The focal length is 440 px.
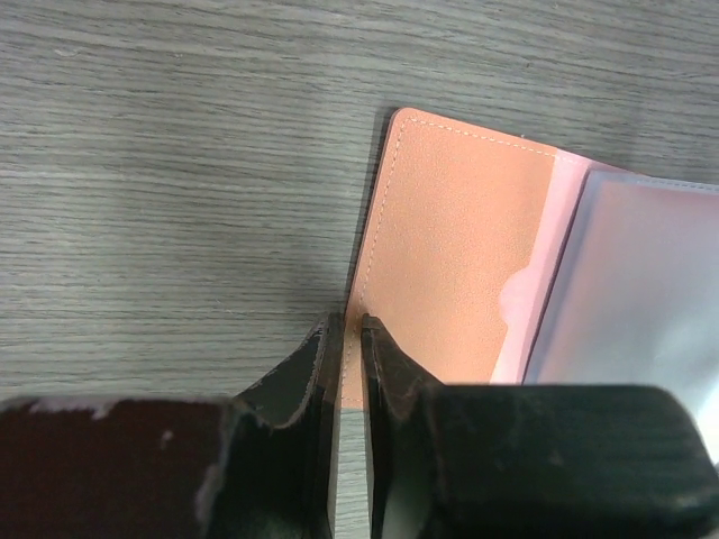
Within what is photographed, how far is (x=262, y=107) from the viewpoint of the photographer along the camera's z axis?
129mm

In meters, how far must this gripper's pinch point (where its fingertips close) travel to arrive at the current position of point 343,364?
0.017

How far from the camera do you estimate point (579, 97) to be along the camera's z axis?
15.3 cm

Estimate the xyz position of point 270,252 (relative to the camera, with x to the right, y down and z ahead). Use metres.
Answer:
(-0.029, -0.006, 0.141)

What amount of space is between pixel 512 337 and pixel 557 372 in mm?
27

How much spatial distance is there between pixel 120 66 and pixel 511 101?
0.392 ft

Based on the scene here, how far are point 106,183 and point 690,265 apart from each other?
21.8cm

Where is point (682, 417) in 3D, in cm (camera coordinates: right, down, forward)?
(2.5, 1.1, 3.4)

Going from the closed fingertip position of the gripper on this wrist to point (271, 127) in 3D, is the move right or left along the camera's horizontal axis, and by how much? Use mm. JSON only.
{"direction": "left", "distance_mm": 23}

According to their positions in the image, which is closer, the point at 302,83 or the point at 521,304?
the point at 302,83

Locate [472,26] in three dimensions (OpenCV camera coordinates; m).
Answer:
(0.035, -0.078, 0.138)

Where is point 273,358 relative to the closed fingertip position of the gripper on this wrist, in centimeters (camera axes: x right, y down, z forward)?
(-2.6, 1.1, 0.1)

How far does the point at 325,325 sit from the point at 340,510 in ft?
0.289

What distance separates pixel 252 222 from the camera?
0.450 ft

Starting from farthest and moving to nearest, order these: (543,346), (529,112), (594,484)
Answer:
(543,346) → (529,112) → (594,484)

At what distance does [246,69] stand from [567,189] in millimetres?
117

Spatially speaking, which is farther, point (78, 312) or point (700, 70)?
point (700, 70)

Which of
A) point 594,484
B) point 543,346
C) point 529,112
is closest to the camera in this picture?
point 594,484

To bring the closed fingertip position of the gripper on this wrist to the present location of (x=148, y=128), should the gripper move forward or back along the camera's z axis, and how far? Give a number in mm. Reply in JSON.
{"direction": "back", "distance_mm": 26}

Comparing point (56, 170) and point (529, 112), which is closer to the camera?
point (56, 170)

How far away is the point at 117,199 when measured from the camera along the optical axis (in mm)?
126

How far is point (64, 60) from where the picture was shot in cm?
11.5

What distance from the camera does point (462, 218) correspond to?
0.498ft

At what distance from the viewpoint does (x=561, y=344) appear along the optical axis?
0.175 m

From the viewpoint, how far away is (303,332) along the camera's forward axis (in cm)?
15.1

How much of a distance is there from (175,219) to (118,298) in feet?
0.098

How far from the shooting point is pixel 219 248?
5.38 inches
